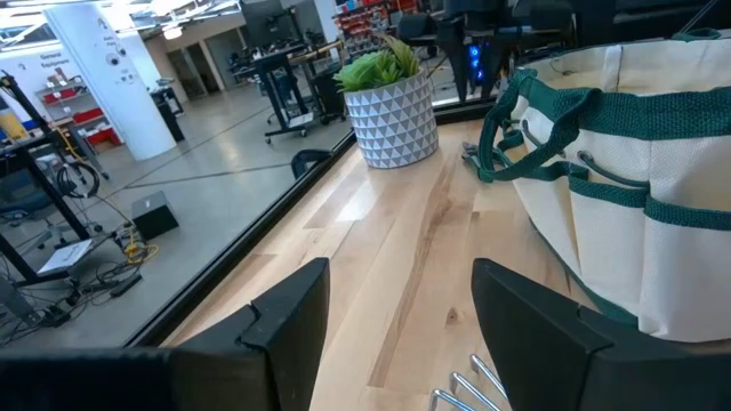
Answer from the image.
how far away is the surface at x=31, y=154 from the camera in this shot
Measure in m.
2.586 meters
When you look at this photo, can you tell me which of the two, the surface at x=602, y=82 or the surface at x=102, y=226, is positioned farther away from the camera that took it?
the surface at x=102, y=226
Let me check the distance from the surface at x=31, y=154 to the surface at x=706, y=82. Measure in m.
3.519 meters
